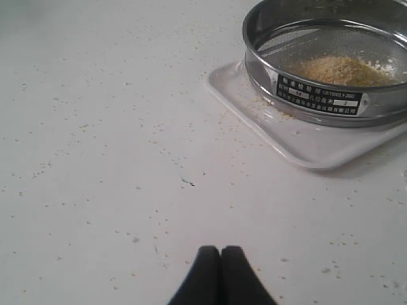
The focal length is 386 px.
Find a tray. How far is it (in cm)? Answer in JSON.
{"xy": [317, 145], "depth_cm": 34.4}
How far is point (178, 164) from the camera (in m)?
0.336
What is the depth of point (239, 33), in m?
0.507
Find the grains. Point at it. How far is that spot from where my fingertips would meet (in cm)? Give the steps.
Where the fingertips would meet: at (218, 274), depth ≈ 12.0 cm
Grains: at (343, 70), depth ≈ 37.6 cm
Ahead = object depth - fingertip depth = 37.6 - 12.0 = 25.6 cm
Right of the fingertips ≈ 12.3 cm
Down from the fingertips ≈ -12.9 cm
Distance = √(ahead² + right² + down²) = √(25.6² + 12.3² + (-12.9)²) = 31.2 cm
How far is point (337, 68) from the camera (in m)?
0.377
